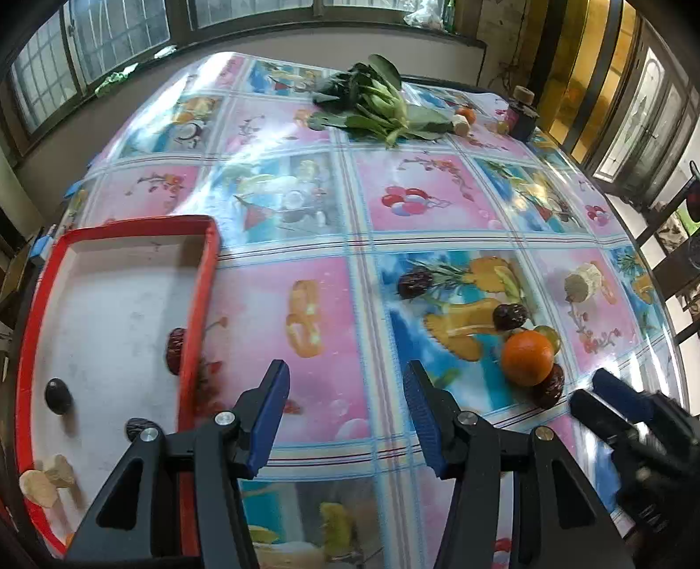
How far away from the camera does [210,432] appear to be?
6.6 cm

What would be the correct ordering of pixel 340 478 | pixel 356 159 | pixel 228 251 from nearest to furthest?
1. pixel 340 478
2. pixel 228 251
3. pixel 356 159

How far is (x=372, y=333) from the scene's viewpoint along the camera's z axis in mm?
168

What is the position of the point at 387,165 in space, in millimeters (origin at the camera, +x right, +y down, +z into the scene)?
(38, -123, 262)

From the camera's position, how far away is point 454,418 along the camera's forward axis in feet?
0.246

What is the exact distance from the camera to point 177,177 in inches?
9.36

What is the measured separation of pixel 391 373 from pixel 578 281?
7.19 inches

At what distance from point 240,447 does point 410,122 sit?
38.2 centimetres

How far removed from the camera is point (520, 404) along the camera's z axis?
0.143 meters

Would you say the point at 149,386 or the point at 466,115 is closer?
the point at 149,386

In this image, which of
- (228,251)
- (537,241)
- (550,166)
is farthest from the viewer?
(550,166)

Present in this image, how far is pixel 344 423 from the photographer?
13.8 cm

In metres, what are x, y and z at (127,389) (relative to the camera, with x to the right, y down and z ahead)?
(-0.154, 0.071, 0.130)

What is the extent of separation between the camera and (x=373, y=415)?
142 mm

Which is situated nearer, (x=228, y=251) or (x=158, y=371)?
(x=158, y=371)

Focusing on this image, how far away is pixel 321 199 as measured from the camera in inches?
9.01

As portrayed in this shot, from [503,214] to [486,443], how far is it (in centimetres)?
23.6

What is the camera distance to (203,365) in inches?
5.96

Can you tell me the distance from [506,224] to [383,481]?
23.8cm

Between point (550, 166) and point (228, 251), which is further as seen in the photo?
point (550, 166)

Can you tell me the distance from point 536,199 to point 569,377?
8.24 inches

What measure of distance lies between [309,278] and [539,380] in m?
0.167

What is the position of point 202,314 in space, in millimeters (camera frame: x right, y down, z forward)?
(-92, 18, 152)
